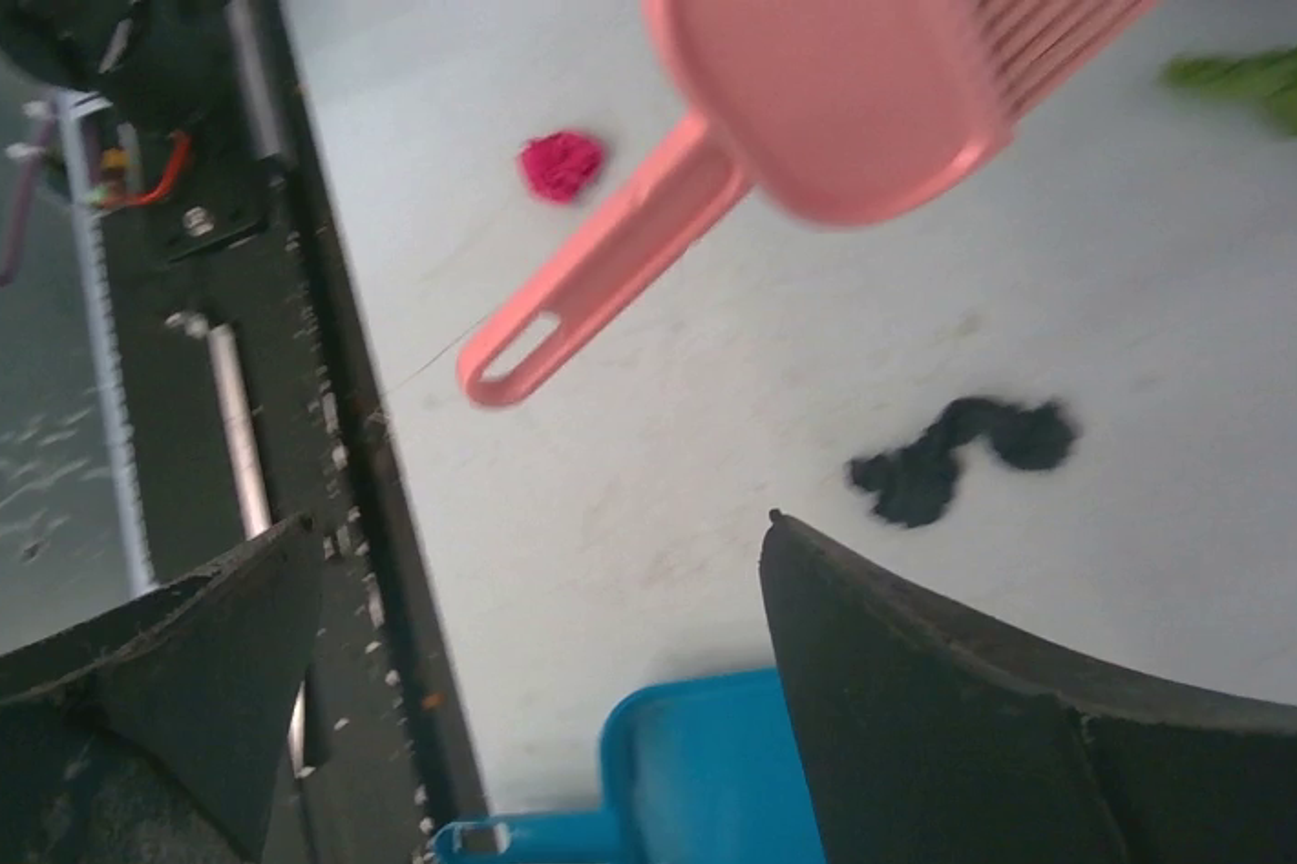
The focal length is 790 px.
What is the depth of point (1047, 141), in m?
0.345
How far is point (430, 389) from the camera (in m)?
0.391
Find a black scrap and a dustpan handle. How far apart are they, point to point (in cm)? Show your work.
Black scrap: pixel (916, 479), depth ≈ 32.3 cm
Dustpan handle: pixel (536, 842), depth ≈ 32.4 cm
Gap in the image plane ≈ 21.7 cm
Depth gap = 32.4 - 32.3 = 0.1 cm
Straight-line distance = √(gap in the image plane² + depth gap²) = √(21.7² + 0.1²) = 21.7 cm
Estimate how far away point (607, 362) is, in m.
0.373
